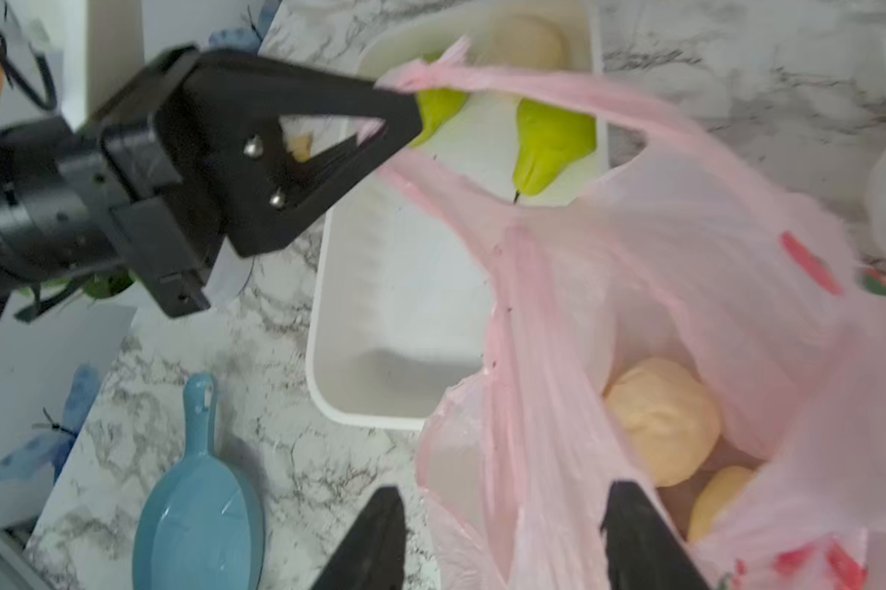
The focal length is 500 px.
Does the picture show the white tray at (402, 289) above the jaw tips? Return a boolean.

True.

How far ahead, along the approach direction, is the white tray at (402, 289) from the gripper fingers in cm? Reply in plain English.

Only counting the approach direction, the white tray is forward of the fingertip plane by 33.5 centimetres.

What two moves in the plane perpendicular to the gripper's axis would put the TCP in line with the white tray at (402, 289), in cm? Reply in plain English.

The in-plane displacement from the gripper axis to the white tray at (402, 289) amounts to 8.8 centimetres to the left and 16.6 centimetres down.

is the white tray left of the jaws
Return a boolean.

True

